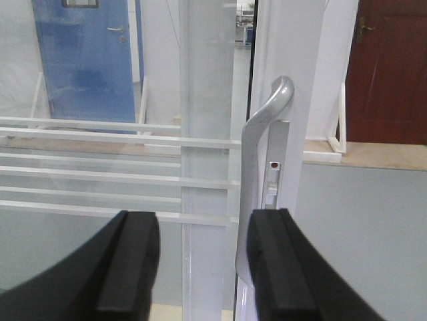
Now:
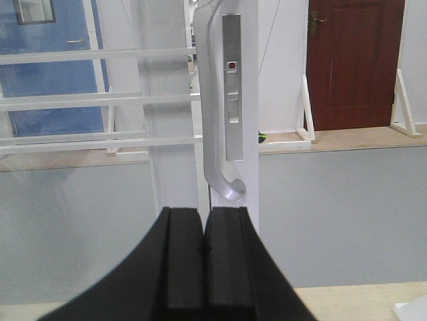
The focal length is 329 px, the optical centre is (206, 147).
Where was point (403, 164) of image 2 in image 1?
out of view
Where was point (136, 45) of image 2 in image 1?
[182, 133]
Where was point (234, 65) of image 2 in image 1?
[277, 165]
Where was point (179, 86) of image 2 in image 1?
[219, 174]
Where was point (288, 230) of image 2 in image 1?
hidden
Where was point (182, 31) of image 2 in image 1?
[228, 125]
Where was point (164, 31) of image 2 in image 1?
[210, 123]
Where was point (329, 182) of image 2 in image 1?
[355, 202]
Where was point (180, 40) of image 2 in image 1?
[225, 133]
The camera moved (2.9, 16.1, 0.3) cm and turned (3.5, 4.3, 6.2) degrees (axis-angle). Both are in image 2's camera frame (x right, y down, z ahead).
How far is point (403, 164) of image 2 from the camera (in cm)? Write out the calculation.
Match in image 1: out of view, so can't triangulate
Depth by eye ≈ 243.6 cm
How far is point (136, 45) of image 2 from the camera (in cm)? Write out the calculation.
Match in image 1: (182, 133)
Lens distortion: small
Without the rotation = (182, 133) rotated by (-3.5, -4.3, -6.2) degrees = (157, 157)
Disparity in y = 157 − 45 = 112 px
Pixels from centre = 157 − 147 = 10 px
Depth = (focal length × move down − pixels from centre × move ahead) / disparity = (329 × 16.1 − 10 × 0.3) / 112 = (5296.9 − 3) / 112 = 5293.9 / 112 = 47.3 cm
